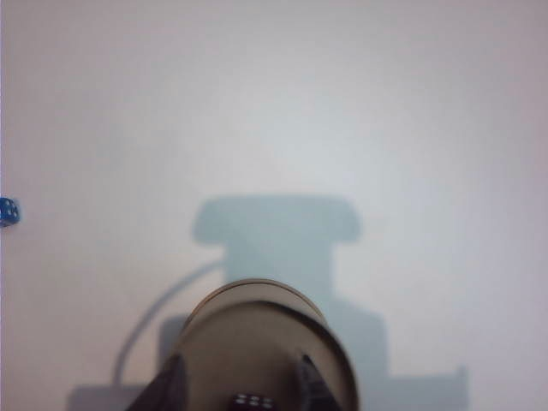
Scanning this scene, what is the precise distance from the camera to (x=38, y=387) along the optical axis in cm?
18.1

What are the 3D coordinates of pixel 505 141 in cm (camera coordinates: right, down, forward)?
(13.4, -3.7, 23.1)

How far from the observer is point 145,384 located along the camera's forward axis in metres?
0.185

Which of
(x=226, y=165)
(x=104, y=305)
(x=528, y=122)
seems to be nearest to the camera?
(x=104, y=305)

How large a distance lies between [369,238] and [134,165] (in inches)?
5.22

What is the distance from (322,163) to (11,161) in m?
0.165

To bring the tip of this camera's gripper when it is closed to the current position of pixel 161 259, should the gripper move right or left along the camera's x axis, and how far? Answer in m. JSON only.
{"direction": "left", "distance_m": 0.051}

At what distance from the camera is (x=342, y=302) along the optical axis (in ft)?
0.661

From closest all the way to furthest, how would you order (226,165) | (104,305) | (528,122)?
(104,305) → (226,165) → (528,122)

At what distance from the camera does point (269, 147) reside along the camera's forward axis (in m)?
0.218

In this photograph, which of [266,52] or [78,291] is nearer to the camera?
[78,291]

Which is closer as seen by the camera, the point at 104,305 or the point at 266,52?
the point at 104,305

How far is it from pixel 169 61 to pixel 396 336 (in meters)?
0.196

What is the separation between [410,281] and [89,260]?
0.543ft

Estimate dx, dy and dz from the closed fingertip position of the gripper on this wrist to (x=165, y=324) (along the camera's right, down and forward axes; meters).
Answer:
(-0.047, 0.022, 0.096)

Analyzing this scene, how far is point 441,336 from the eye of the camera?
0.201m

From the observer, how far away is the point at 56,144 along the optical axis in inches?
8.22

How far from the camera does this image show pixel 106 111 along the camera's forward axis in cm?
21.5

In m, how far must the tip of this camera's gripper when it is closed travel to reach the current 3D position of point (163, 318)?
0.109

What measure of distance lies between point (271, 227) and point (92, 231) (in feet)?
0.300

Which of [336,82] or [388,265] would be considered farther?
[336,82]

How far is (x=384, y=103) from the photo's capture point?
9.08 inches

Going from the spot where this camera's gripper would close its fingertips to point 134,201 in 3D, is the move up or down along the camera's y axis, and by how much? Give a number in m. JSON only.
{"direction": "up", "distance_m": 0.039}

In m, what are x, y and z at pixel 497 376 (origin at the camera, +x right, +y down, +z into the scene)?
(0.111, 0.088, 0.199)

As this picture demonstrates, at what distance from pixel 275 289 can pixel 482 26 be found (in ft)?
0.692

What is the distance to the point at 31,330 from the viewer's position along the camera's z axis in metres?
0.186

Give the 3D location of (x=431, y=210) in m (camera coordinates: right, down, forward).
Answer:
(0.085, 0.003, 0.217)
